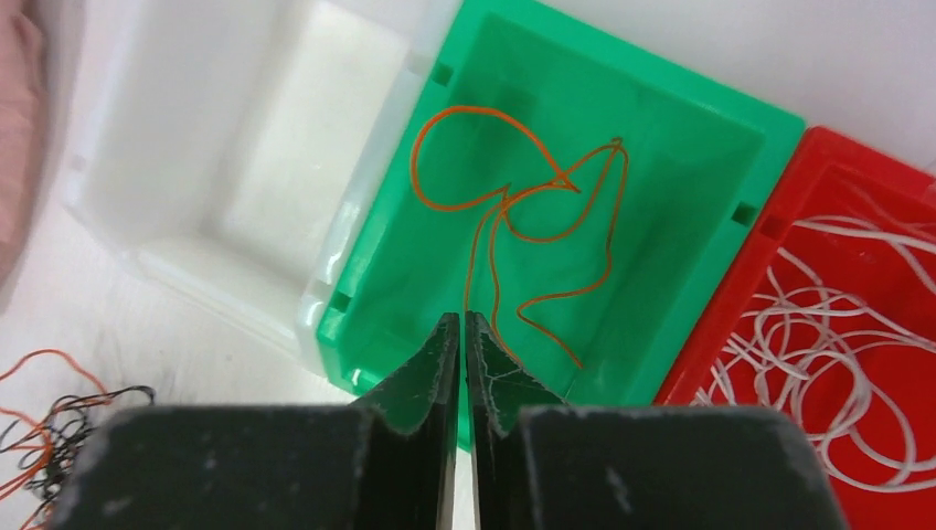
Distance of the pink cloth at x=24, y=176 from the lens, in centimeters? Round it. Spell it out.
twenty-six centimetres
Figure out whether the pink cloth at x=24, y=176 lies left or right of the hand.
left
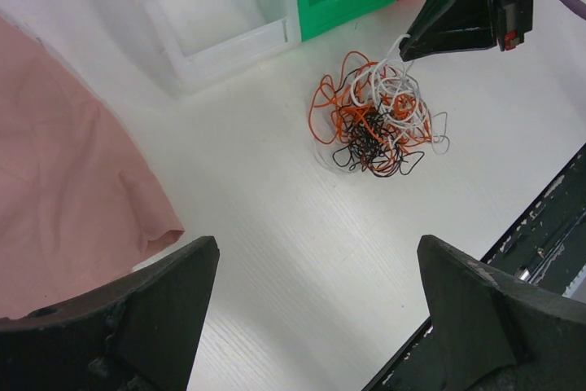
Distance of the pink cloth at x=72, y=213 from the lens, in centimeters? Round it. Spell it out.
twenty-seven centimetres
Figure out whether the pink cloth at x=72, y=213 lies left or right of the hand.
left
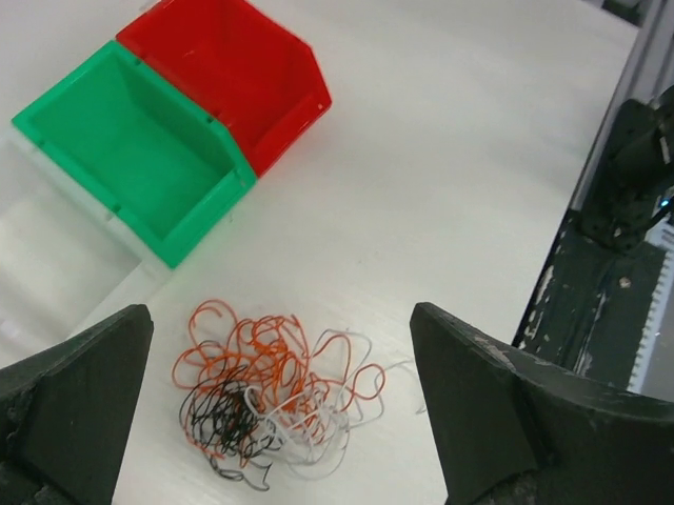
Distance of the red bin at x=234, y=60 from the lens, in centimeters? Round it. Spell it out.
fifty centimetres
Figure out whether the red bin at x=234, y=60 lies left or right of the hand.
left
